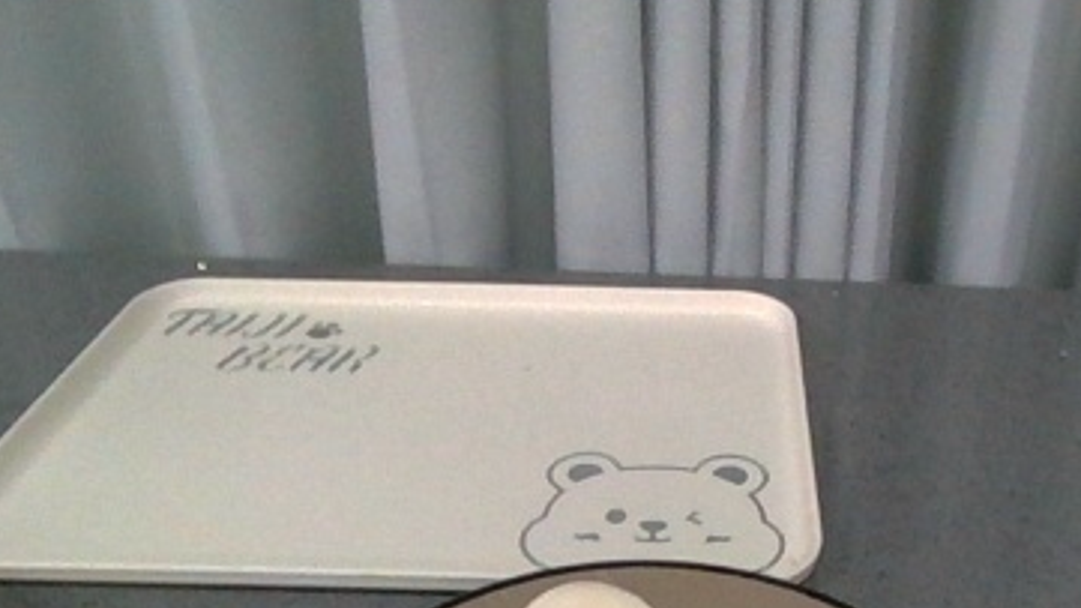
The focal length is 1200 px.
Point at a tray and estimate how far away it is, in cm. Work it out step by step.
Pixel: (250, 432)
Opposite edges: (9, 428), (805, 442)
Apparent span = √((805 − 9)² + (442 − 428)²) = 796 px
Real span ≈ 37.7 cm
Distance = focal length × real span / apparent span = 1200 × 37.7 / 796 = 56.8 cm
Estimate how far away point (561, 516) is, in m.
0.520
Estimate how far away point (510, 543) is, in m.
0.502
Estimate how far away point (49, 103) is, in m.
0.724
